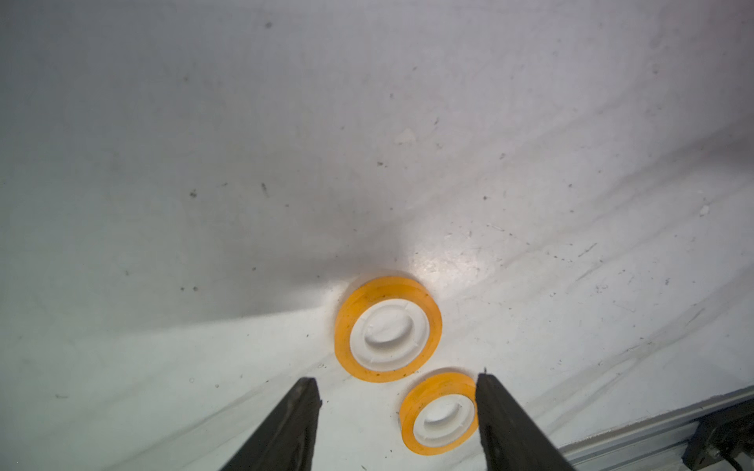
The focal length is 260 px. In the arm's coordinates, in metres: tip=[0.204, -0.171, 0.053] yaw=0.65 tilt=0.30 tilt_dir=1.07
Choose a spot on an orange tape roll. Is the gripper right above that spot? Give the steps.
Orange tape roll: at (388, 324)
Where the gripper would land: (366, 320)
Error right in the image: about 0.012 m
Error up in the image: about -0.008 m
Image right, in the arm's axes = (cos(yaw), sin(yaw)) = (cos(0.65), sin(0.65)) = (0.796, 0.605)
Image up, in the arm's axes = (-sin(yaw), cos(yaw)) = (-0.605, 0.796)
Move = error right * image right + error up * image up = 0.012 * (0.796, 0.605) + (-0.008) * (-0.605, 0.796) = (0.014, 0.001) m
Target = tip + move = (0.204, -0.171) + (0.014, 0.001) = (0.218, -0.170) m
Distance to move = sqrt(0.014^2 + 0.001^2) = 0.014 m
Lined up (within 0.02 m)? 0.014 < 0.02, so yes
